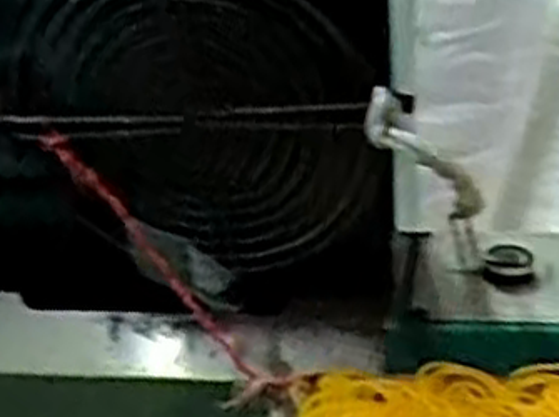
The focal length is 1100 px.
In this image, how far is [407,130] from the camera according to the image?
532 millimetres

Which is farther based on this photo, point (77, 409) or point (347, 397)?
point (77, 409)

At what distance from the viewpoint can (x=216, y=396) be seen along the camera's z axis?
62.4 centimetres

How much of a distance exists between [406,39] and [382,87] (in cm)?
121.7

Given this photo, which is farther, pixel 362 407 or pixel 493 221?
pixel 493 221

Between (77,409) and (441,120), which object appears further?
(441,120)

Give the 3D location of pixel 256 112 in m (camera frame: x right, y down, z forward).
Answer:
(-0.011, -0.046, 0.535)

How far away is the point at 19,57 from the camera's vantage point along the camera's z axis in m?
0.581

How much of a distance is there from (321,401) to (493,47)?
1131 mm

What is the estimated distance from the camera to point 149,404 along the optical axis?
642mm

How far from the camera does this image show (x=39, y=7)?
560 mm

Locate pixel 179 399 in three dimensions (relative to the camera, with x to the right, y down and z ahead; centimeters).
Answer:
(-5.8, 11.2, 63.6)

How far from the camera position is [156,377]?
2.077 feet

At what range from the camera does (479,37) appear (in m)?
1.581

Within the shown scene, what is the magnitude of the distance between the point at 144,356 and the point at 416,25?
1119 millimetres

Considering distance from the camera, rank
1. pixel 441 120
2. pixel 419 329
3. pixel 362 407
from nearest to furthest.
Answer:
pixel 362 407 → pixel 419 329 → pixel 441 120

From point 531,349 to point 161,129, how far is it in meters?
0.221

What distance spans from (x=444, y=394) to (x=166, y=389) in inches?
6.80

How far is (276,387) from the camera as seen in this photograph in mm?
568

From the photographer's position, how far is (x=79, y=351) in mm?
644

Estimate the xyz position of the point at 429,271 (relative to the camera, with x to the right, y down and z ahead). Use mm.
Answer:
(88, 37, 656)

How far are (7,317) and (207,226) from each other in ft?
0.519

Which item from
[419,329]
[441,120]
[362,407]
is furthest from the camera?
[441,120]
